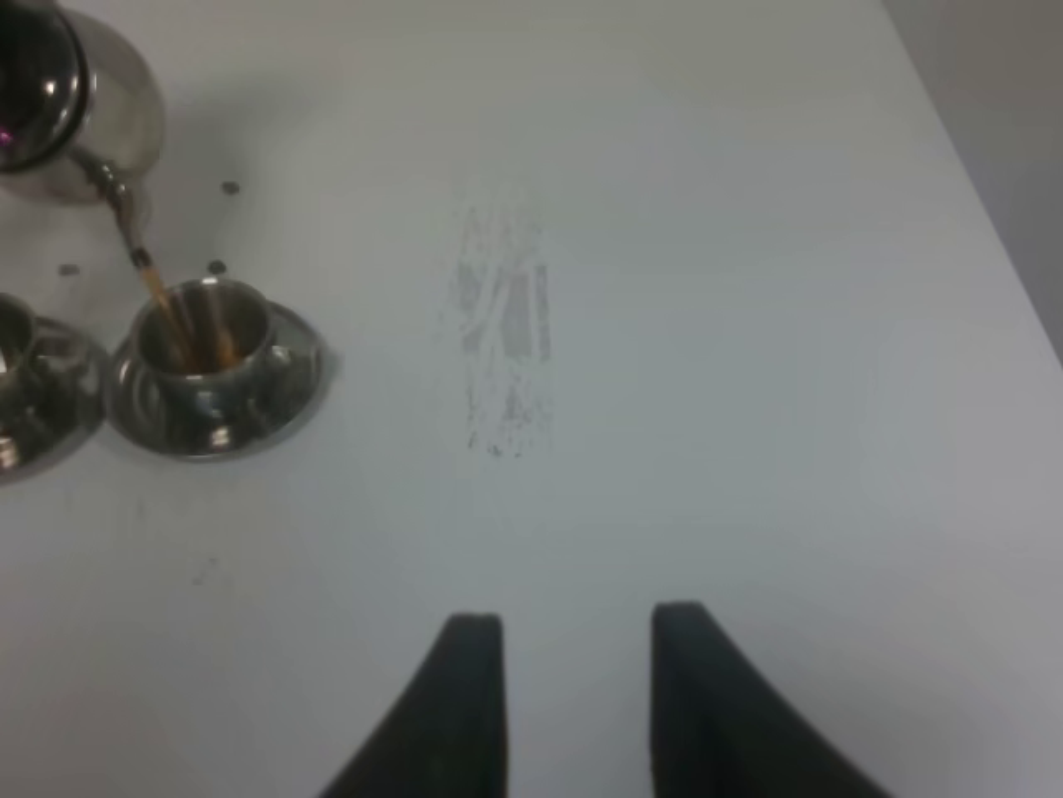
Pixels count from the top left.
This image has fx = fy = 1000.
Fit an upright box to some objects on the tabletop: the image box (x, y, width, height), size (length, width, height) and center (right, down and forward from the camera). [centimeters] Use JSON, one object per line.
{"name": "metal saucer", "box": [106, 303, 220, 158], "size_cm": [9.3, 6.9, 1.8], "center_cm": [-13.6, -0.3, 44.1]}

